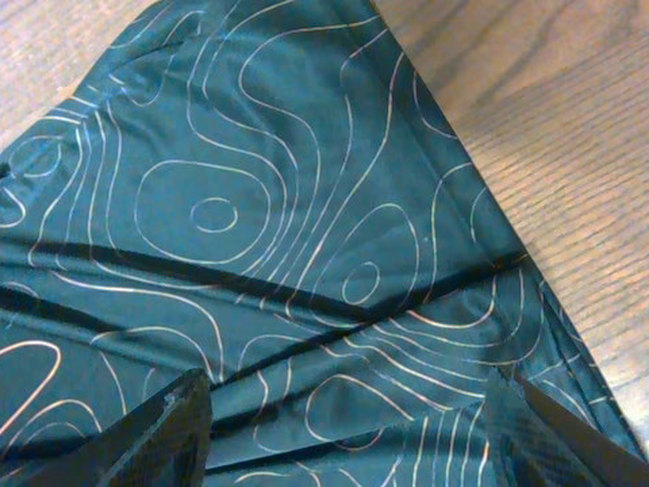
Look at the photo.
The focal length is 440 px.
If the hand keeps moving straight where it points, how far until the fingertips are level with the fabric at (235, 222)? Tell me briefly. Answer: Around 16.2cm forward.
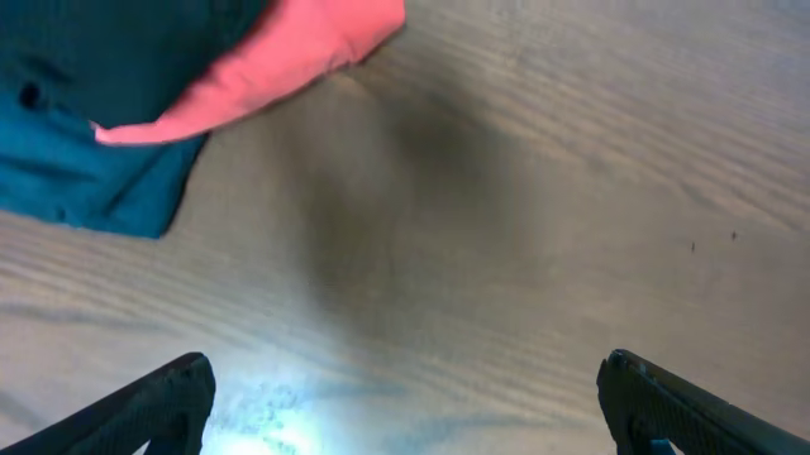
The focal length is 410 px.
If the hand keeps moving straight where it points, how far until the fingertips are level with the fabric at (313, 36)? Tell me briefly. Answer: Around 19.1cm forward.
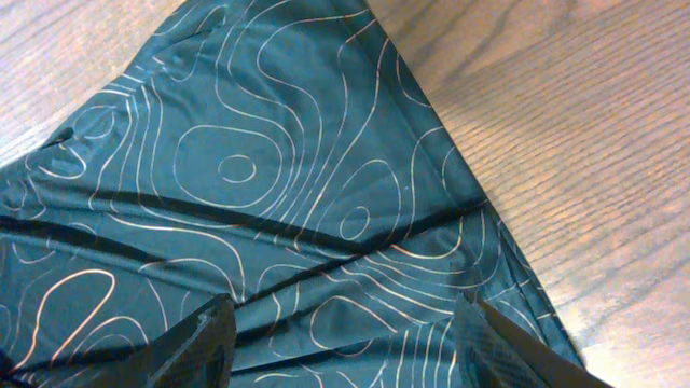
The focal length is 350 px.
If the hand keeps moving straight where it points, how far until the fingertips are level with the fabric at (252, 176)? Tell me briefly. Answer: Around 16.2cm forward.
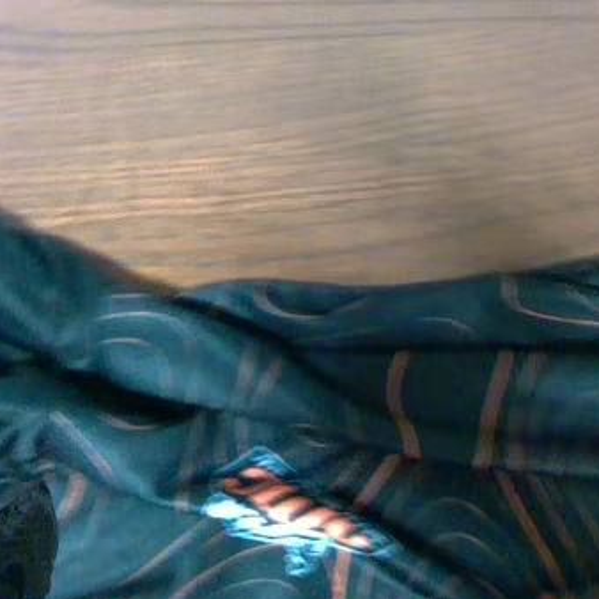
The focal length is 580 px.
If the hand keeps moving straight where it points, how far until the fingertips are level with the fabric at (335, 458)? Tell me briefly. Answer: Around 12.4cm forward.
